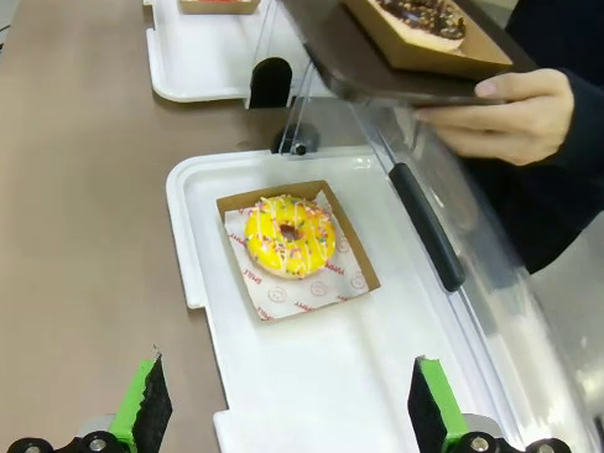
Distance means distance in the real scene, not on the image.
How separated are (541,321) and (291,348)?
0.302m

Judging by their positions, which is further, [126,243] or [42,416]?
[126,243]

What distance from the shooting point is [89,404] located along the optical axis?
34.2cm

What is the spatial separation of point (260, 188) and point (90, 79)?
31.5cm

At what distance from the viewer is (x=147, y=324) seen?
1.304 ft

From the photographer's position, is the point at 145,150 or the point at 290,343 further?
the point at 145,150

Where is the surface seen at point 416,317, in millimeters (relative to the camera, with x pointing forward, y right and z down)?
(458, 122, 95)

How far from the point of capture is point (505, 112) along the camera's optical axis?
306 millimetres

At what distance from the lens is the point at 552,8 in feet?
1.570

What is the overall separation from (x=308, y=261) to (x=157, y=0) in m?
0.574

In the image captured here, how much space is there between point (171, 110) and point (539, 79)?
444 millimetres

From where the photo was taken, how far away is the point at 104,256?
426 millimetres

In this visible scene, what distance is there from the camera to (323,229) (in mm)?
465

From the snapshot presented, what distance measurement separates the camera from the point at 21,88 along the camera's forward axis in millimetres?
539

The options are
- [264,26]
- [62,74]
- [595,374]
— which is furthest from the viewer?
[595,374]

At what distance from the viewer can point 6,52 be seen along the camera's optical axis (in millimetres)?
581

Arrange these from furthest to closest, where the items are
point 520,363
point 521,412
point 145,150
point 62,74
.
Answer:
point 62,74
point 145,150
point 520,363
point 521,412

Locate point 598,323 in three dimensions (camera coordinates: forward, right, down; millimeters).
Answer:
(1695, 1353, 423)

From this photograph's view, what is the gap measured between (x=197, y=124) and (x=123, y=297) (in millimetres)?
255

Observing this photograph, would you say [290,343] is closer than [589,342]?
Yes

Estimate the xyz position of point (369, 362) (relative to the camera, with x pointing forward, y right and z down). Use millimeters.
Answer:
(417, 66, 130)

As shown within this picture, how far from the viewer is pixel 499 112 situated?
30.8cm

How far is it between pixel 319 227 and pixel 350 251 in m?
0.042
